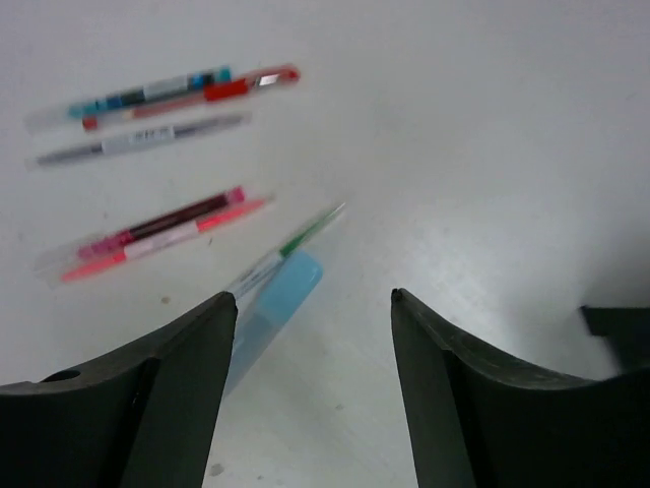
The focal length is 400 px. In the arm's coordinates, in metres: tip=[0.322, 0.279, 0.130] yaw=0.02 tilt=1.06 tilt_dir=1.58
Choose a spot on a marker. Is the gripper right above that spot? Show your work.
Marker: at (274, 305)
Where the gripper would land: (317, 309)
Offset right in the image ≈ -0.026 m
Offset up in the image ≈ 0.003 m
Image right, in the arm's axes = (cos(yaw), sin(yaw)) = (cos(0.02), sin(0.02)) = (1.000, 0.020)
Image up, in the arm's axes = (-sin(yaw), cos(yaw)) = (-0.020, 1.000)
Move = offset right × image right + offset up × image up = -0.026 × (1.000, 0.020) + 0.003 × (-0.020, 1.000) = (-0.026, 0.002) m
New position = tip + move = (0.322, 0.279) + (-0.026, 0.002) = (0.296, 0.281) m
Length of the move = √((-0.026)² + 0.002²) = 0.026 m
Lined up (within 0.02 m)? 0.026 ≥ 0.02, so no
